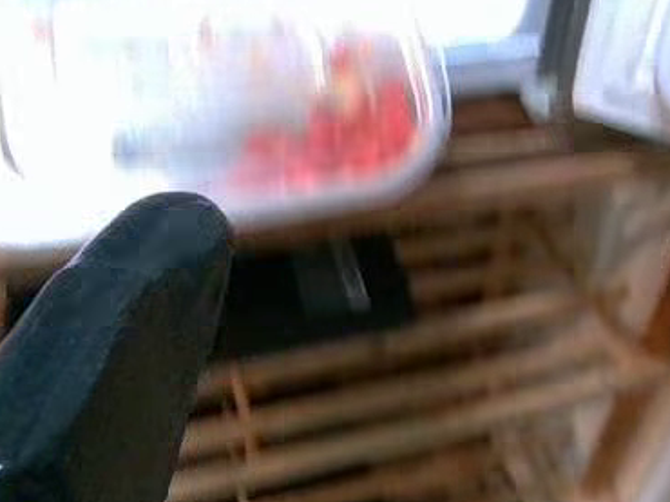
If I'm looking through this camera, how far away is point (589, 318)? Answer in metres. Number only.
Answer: 0.535
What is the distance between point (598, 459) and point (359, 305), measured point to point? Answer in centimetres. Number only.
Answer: 30.6
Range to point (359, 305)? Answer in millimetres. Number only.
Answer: 489
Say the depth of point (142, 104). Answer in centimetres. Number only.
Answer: 30.8
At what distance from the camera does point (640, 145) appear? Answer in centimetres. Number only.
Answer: 37.2
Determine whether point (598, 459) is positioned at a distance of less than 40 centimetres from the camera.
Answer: no
